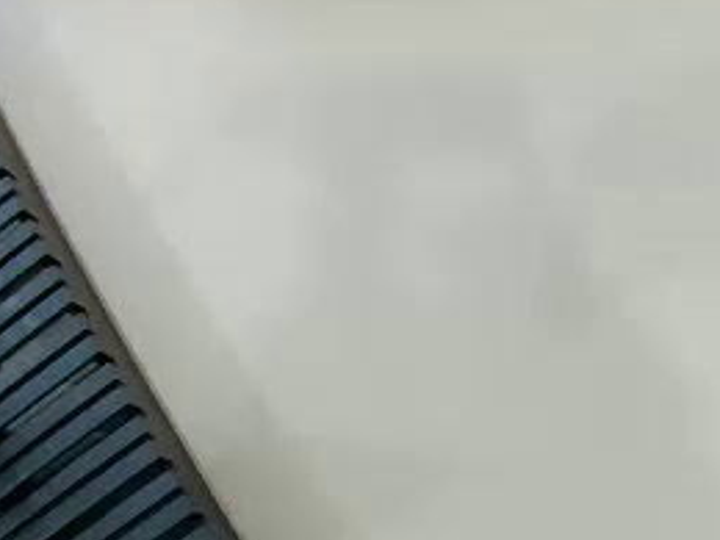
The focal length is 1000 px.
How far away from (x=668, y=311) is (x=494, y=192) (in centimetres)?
5.4

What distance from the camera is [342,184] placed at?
266mm

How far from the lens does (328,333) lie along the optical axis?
0.255 m

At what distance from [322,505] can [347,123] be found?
102 mm

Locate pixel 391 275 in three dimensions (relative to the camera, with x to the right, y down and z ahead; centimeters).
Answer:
(0.8, 0.1, 25.6)

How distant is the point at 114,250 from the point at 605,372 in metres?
0.135

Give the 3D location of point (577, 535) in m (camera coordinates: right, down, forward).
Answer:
(0.052, 0.063, 0.229)

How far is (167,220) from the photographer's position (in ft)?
0.893

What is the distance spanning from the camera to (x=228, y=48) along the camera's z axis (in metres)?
0.284

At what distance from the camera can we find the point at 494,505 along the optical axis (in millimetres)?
235

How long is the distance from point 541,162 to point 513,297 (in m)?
0.037

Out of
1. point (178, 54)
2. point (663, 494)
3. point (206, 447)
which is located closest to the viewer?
point (663, 494)

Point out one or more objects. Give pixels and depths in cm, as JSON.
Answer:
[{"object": "black ribbed rack", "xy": [48, 436], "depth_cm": 24.0}]

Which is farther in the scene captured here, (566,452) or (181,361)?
(181,361)

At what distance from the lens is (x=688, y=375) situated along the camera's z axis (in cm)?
23.5

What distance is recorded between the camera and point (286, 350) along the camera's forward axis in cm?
25.5

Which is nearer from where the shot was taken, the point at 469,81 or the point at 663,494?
the point at 663,494

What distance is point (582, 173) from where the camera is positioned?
25.5cm
